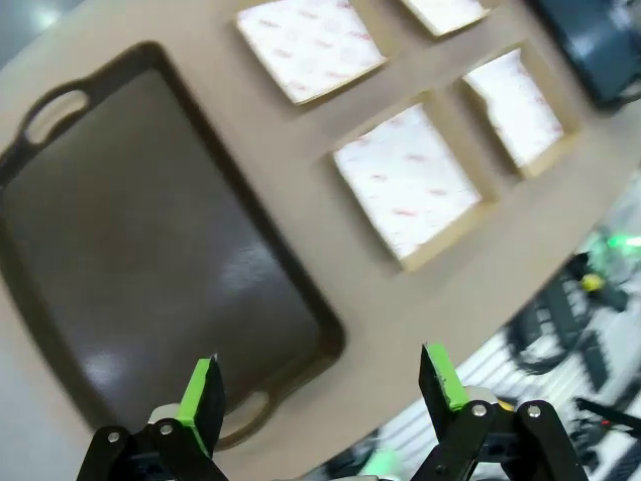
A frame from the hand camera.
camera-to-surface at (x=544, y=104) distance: 40.2cm
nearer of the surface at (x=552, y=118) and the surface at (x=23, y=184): the surface at (x=23, y=184)
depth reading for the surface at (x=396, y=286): 37.0cm
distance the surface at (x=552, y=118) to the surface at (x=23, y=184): 66.2cm
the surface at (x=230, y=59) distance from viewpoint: 35.3cm
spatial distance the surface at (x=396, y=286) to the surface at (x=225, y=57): 30.5cm
